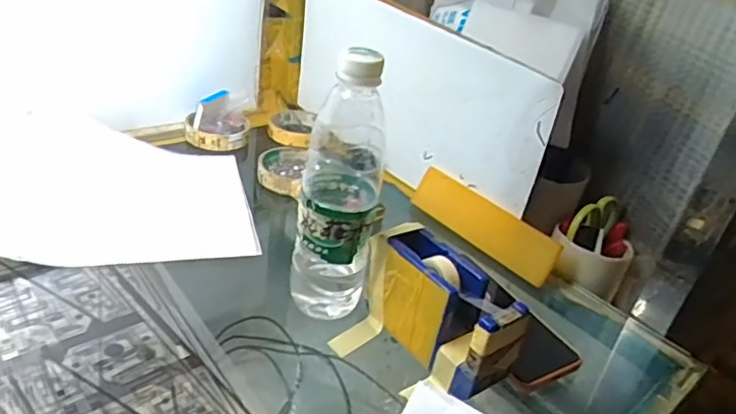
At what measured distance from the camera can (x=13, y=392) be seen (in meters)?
0.391

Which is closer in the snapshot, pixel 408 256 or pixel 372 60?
pixel 372 60

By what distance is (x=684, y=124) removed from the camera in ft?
1.941

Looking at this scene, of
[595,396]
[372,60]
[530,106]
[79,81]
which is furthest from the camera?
[79,81]

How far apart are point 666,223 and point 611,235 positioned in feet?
0.214

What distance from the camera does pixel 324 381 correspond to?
661 mm

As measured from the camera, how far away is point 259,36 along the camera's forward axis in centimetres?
82.5

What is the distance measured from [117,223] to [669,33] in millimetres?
591

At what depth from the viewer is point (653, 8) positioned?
23.83 inches

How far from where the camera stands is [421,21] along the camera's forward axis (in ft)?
2.172

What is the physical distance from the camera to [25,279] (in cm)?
49.1

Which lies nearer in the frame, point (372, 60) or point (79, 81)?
point (372, 60)

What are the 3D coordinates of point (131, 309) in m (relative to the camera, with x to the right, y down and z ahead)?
(-0.195, 0.085, 0.477)

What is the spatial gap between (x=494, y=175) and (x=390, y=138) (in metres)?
0.166

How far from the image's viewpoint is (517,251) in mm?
609

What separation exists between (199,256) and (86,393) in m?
0.184

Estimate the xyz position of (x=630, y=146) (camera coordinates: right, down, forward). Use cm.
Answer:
(29.7, -6.8, 65.4)

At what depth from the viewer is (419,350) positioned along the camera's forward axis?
1.534 feet

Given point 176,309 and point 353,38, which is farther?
point 353,38

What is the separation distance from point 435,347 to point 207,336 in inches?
7.10

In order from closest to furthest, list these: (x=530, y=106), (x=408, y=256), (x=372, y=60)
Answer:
1. (x=372, y=60)
2. (x=408, y=256)
3. (x=530, y=106)

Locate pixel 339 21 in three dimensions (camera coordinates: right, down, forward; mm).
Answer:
(-38, -244, 758)

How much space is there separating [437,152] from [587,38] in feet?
0.676
